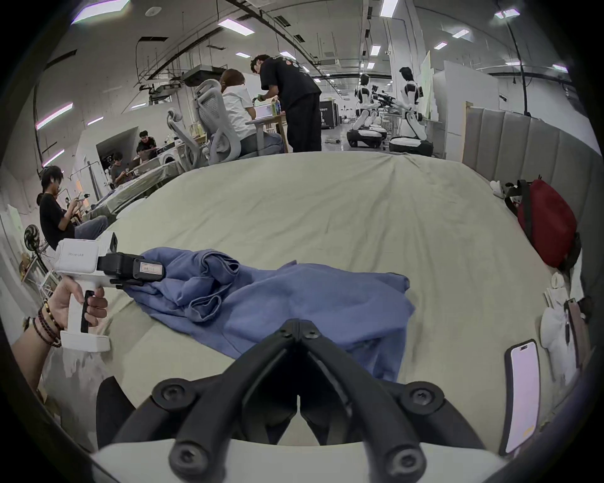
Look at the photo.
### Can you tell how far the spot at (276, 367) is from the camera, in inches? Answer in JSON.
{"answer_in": 2.6}

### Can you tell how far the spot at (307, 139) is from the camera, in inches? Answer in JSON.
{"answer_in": 54.8}

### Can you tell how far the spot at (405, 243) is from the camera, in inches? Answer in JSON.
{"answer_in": 11.0}

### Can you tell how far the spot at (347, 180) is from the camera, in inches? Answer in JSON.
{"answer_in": 20.8}

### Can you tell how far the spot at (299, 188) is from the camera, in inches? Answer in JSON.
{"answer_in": 20.1}

